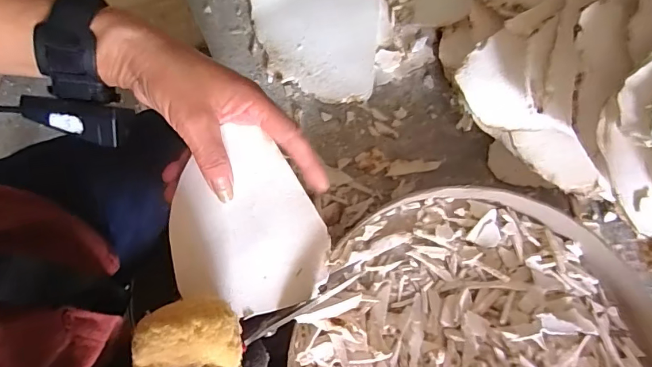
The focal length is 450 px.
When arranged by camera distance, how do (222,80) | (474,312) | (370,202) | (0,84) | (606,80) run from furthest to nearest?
(0,84)
(370,202)
(474,312)
(606,80)
(222,80)

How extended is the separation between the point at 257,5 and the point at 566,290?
0.399 metres

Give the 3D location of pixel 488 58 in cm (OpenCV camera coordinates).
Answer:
(13.8, -10.7, 39.0)

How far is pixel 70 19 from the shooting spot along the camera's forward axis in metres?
0.259

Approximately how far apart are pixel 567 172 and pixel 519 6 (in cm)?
14.8

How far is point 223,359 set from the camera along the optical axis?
0.246 m

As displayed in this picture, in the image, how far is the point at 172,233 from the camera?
302mm

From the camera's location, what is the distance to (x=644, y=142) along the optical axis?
0.286 metres

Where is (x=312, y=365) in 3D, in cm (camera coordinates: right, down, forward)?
(-1.1, 14.3, 35.5)

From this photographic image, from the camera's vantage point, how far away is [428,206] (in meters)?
0.417

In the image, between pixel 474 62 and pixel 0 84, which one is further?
pixel 0 84

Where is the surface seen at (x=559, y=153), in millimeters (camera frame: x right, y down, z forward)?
(198, -26, 393)

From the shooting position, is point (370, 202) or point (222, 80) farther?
point (370, 202)

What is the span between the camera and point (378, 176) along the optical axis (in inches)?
17.02

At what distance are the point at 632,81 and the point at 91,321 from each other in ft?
1.396

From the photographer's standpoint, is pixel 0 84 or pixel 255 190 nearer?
pixel 255 190

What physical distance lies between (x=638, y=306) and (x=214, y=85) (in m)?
0.397

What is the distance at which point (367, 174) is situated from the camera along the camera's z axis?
43.3cm

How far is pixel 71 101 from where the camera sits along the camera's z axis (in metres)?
0.297

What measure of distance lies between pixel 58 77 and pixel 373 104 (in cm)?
28.6

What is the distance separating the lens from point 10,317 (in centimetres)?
28.4

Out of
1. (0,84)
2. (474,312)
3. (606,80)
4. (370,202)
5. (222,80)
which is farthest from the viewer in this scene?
(0,84)

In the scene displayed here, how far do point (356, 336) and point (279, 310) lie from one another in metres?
0.093
